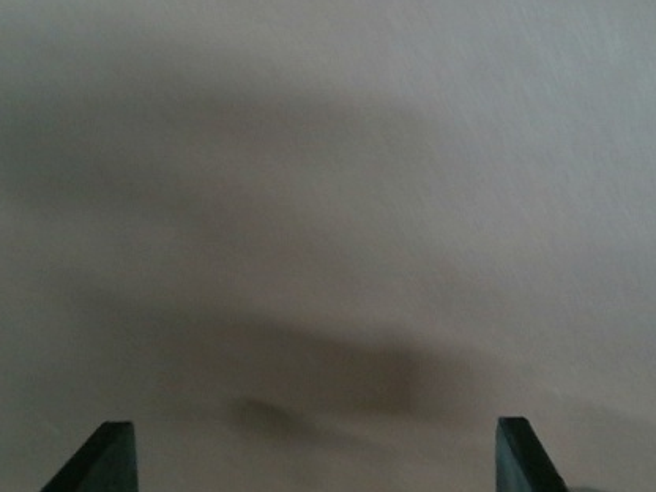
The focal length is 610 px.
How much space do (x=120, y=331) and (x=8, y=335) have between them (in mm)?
33

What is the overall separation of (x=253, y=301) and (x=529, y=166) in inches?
3.46

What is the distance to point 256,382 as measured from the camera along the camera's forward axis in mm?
187

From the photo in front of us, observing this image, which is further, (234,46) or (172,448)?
(172,448)

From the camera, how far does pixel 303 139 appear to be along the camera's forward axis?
0.168m

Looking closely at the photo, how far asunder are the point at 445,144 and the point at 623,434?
0.106 m

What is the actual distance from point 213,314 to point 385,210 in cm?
5.9

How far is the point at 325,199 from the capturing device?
17.2 cm

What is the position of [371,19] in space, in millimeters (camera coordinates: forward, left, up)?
(159, -12, 61)

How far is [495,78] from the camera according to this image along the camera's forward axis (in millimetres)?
162

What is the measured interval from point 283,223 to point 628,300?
0.103 m

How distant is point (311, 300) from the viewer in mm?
180

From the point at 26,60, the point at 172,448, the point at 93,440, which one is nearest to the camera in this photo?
the point at 93,440

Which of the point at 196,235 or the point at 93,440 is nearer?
the point at 93,440

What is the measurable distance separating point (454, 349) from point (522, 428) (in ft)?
0.139

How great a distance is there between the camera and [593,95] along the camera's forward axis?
16.2cm

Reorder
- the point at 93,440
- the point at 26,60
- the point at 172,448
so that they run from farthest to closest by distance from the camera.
the point at 172,448 → the point at 26,60 → the point at 93,440

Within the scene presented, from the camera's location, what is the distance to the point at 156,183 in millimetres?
173

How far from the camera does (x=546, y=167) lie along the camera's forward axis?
0.550ft

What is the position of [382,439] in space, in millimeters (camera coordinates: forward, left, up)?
(190, -17, -59)

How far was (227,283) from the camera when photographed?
7.06 inches

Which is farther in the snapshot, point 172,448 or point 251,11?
point 172,448

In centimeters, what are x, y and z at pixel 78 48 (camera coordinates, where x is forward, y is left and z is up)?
(16.4, 6.7, 5.3)
